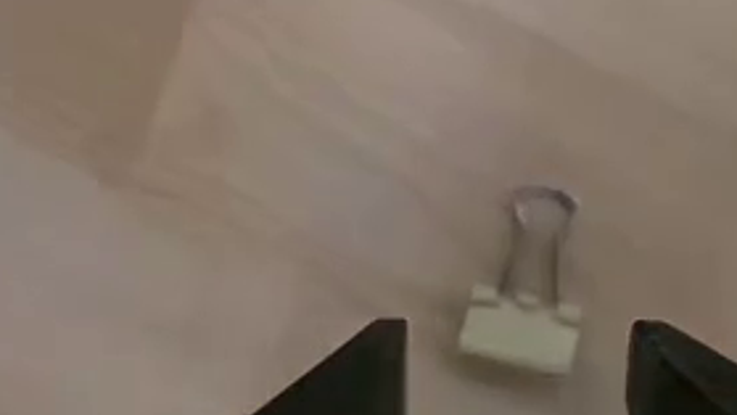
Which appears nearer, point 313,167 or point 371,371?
point 371,371

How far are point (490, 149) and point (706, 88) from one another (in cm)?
2.9

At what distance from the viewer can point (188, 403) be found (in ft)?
0.437

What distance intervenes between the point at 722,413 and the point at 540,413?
0.142ft

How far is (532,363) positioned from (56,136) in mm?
80

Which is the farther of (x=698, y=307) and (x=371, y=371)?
(x=698, y=307)

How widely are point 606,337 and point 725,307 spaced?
0.016 meters

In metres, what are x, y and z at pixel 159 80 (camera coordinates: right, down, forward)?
(-0.031, -0.019, 0.130)

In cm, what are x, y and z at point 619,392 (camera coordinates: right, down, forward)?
(3.4, 2.5, 11.3)

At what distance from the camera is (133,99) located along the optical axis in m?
0.132

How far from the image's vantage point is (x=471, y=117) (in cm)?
11.6

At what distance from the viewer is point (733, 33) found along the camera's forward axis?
105 millimetres

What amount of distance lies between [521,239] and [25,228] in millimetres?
78

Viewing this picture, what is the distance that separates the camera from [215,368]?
13.1 cm

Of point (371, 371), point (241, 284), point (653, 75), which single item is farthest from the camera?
point (241, 284)

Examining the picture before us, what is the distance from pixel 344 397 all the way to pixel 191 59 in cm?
6.7

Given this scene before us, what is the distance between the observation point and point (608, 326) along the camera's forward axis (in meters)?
0.113

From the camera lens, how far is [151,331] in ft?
0.440

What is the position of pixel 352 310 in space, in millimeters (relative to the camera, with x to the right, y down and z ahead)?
(-2, 15, 124)

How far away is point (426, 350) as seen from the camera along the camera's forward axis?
121mm

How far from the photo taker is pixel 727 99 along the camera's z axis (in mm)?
106

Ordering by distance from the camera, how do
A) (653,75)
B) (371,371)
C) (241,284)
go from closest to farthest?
(371,371), (653,75), (241,284)
